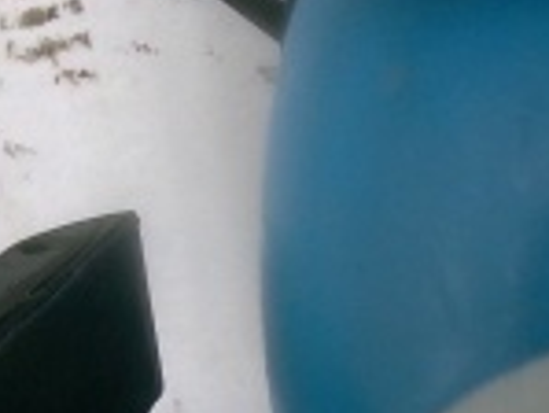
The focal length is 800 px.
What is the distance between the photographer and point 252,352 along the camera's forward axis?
31.2 cm

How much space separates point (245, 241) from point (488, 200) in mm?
234

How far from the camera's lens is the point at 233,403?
0.322m

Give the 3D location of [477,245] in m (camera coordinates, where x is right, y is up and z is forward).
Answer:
(0.017, -0.003, 0.067)

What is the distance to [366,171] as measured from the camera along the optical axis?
0.073 metres

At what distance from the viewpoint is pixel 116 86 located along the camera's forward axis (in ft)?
0.958

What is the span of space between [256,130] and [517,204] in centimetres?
22.2

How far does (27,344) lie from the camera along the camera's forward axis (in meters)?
0.095

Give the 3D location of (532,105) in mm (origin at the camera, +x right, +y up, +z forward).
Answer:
(22, 9, 67)

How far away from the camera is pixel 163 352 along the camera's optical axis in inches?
12.64

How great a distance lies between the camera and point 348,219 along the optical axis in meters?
0.074

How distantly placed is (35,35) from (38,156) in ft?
0.139

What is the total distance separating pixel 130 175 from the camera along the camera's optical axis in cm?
30.1

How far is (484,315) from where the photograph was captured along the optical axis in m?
0.066

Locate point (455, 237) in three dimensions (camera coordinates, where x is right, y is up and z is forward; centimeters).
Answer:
(1.6, -0.3, 6.8)
